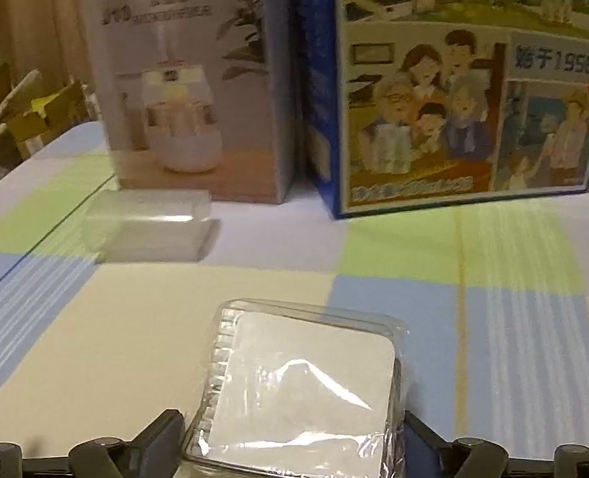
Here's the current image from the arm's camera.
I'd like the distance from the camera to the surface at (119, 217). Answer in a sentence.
It's about 28 cm away.
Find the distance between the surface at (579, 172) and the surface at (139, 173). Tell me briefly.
Close to 33 cm.
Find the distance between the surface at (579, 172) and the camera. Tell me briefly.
32 cm, roughly.
